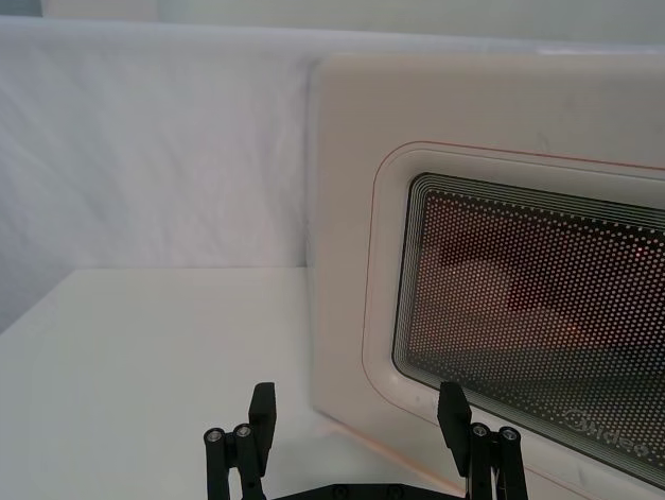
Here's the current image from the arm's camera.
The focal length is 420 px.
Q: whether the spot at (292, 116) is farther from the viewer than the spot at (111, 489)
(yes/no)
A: yes
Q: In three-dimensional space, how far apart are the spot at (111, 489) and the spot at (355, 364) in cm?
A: 16.7 cm or so.
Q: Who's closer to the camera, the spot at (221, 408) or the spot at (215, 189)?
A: The spot at (221, 408) is in front.
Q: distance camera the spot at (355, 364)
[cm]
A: 28.1 cm, roughly.
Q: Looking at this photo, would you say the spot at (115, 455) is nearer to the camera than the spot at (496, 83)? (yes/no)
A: no
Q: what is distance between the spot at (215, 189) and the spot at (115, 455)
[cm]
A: Around 33.2 cm.
